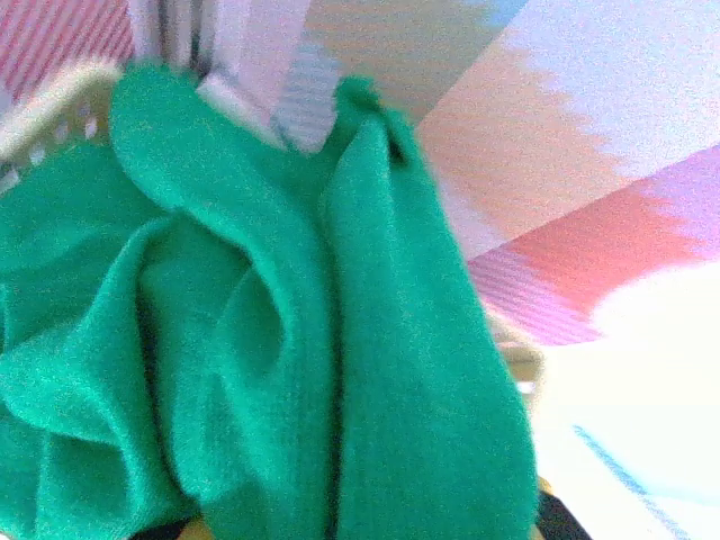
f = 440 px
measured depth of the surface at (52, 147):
19.8 cm
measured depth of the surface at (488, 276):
30.3 cm
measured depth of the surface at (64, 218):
17.9 cm
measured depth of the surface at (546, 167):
21.6 cm
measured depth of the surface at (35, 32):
23.5 cm
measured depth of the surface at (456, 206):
27.6 cm
